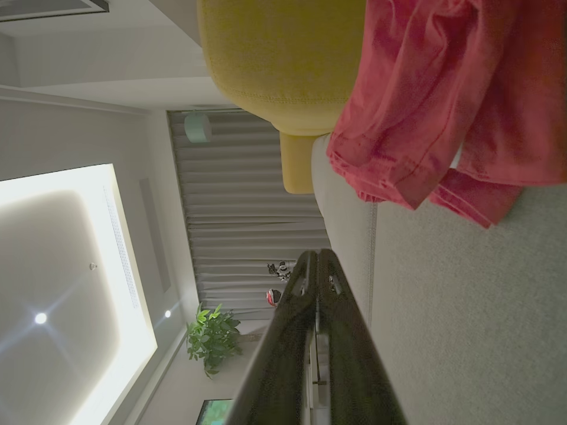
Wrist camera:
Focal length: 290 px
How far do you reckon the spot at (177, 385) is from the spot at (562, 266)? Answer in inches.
Roughly 160.4 in in a straight line.
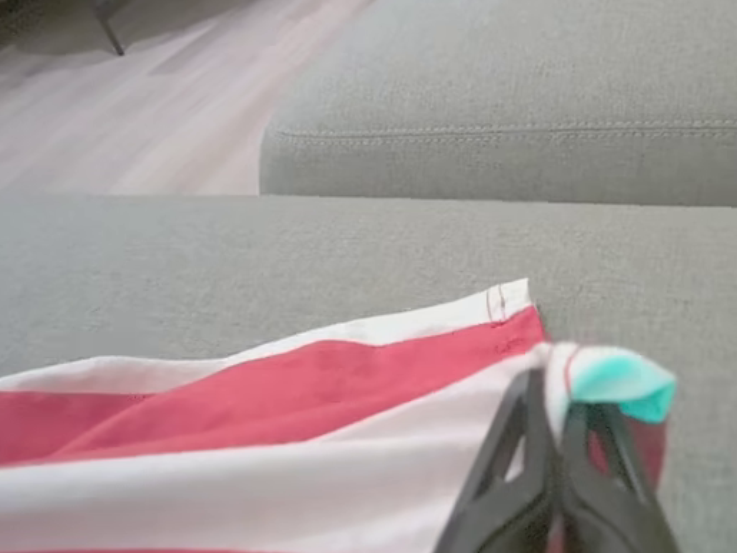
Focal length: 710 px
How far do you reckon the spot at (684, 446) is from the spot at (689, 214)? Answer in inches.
Roughly 6.5 in in a straight line.
